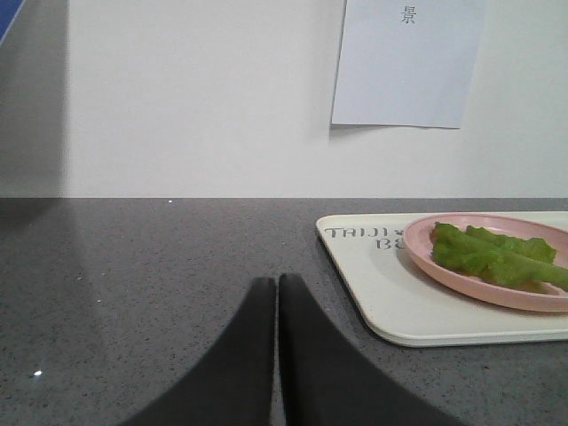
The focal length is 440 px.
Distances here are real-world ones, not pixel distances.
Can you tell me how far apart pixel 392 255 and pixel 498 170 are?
335 mm

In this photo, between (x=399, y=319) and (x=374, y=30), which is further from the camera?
(x=374, y=30)

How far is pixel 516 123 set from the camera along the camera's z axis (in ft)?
2.238

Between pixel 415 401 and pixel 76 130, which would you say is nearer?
pixel 415 401

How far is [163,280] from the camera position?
1.387 ft

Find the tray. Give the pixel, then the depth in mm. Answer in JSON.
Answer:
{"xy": [390, 296], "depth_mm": 395}

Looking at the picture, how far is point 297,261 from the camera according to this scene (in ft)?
1.529

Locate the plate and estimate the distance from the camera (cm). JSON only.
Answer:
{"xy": [453, 280], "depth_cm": 38.9}

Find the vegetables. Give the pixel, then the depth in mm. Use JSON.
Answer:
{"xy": [493, 255], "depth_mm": 419}

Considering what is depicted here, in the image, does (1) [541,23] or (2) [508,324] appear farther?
(1) [541,23]

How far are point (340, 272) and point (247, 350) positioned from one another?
357 millimetres

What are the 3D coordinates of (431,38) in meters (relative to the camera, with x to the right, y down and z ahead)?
(0.228, -0.223, 0.628)

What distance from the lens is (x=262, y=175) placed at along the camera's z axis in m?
0.684

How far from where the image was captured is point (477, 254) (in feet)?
1.393

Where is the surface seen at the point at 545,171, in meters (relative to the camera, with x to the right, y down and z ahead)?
(0.439, -0.037, 0.708)

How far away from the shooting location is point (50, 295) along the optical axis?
0.392m

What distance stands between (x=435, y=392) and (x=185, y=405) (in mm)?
270

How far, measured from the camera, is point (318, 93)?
0.650m

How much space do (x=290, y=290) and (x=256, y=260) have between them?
1.202 ft

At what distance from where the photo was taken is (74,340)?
0.329m
